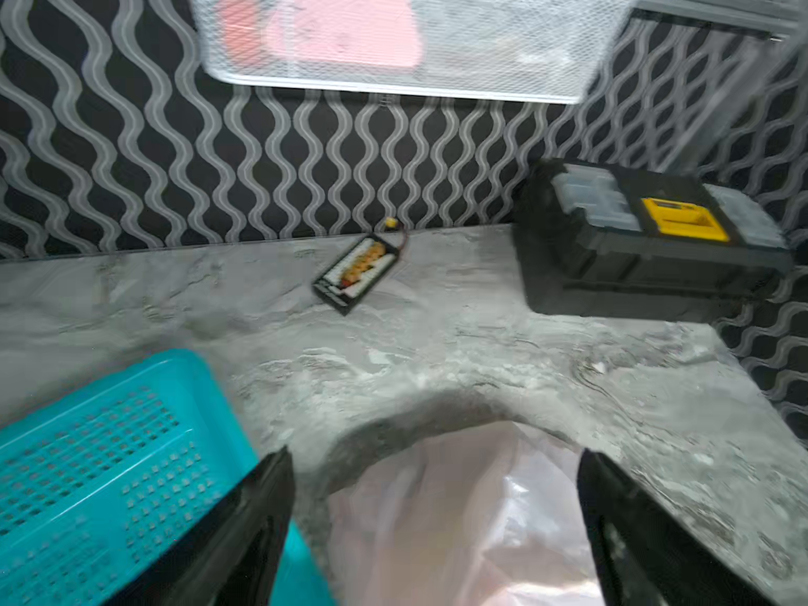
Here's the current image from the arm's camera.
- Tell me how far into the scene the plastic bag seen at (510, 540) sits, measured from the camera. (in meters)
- 0.265 m
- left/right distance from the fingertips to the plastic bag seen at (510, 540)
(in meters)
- right by 0.054 m
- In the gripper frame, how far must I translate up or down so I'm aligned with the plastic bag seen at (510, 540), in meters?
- down by 0.198 m
